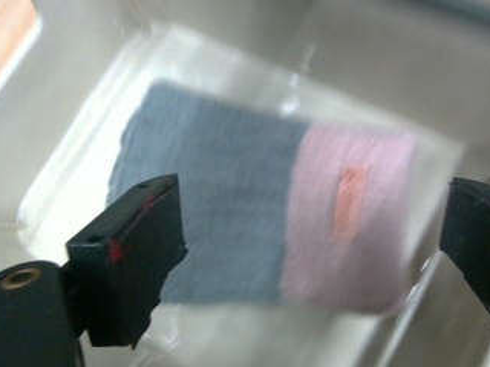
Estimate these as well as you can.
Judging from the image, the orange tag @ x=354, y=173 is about 39 millimeters long.
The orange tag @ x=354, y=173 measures 13 millimeters across.
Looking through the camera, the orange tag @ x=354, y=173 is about 178 millimeters away.
